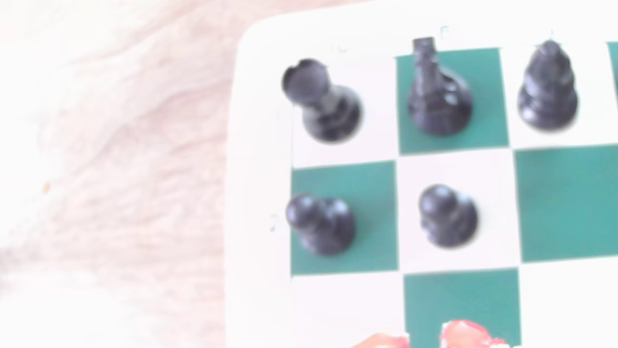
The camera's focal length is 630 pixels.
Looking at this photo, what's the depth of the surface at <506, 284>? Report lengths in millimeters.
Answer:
I'd estimate 183 millimeters.
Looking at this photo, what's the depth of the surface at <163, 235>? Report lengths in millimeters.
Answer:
I'd estimate 229 millimeters.
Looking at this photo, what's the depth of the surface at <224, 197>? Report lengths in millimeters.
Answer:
I'd estimate 224 millimeters.
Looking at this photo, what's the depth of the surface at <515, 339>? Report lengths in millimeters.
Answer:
I'd estimate 178 millimeters.
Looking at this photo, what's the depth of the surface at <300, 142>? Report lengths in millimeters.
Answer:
I'd estimate 219 millimeters.
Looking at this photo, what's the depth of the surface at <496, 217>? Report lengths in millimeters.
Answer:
I'd estimate 190 millimeters.
